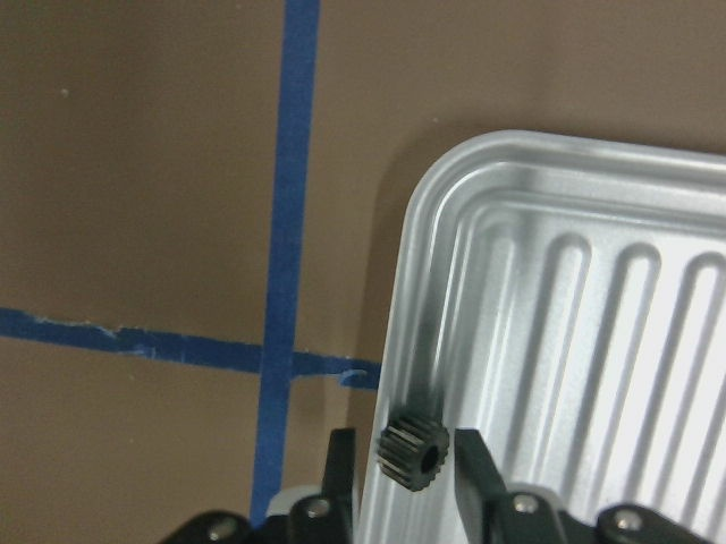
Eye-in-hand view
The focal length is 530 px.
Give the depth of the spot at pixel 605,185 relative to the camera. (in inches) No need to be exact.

Roughly 6 inches from the viewpoint.

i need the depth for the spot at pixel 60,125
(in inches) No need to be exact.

The depth is 6 inches.

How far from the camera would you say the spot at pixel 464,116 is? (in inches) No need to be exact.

I'd estimate 6 inches.

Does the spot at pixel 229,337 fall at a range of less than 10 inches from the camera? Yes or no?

yes

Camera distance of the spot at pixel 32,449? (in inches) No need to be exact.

It's roughly 7 inches from the lens.

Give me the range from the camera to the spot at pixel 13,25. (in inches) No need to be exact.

6 inches from the camera.

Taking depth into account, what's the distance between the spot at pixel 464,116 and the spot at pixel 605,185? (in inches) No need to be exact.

It comes to 2 inches.

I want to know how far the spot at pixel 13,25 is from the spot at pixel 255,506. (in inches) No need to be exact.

Somewhere around 7 inches.

